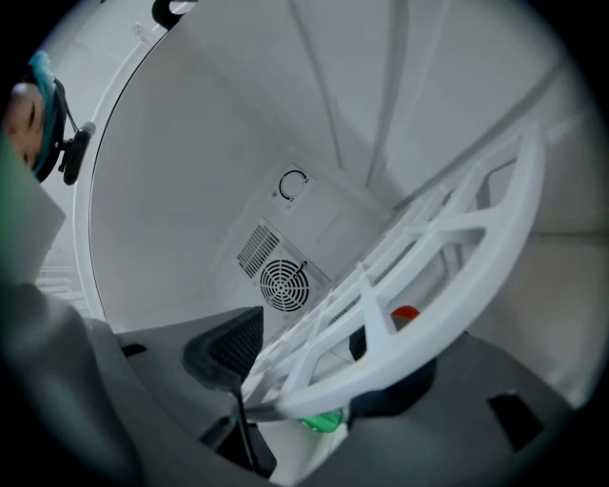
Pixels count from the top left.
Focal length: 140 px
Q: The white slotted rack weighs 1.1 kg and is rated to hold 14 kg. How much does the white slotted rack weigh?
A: 1.1 kg
Q: I'd like the distance from the camera to the shelf at column 429, row 295. In millimetres, please.
A: 147 mm
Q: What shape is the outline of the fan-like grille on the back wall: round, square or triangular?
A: Round
Q: Distance of the surface at column 412, row 158 from the lens? In millimetres, please.
A: 63 mm
Q: i need the depth for the surface at column 255, row 271
In millimetres, please.
A: 230 mm
Q: distance camera the surface at column 270, row 243
In millimetres, please.
A: 219 mm
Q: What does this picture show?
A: A fisheye view into a white compartment, like the inside of a fridge, with a white slotted rack, a round vent on the back wall, dark gripper parts in front and part of a person wearing a teal head covering at the left edge.
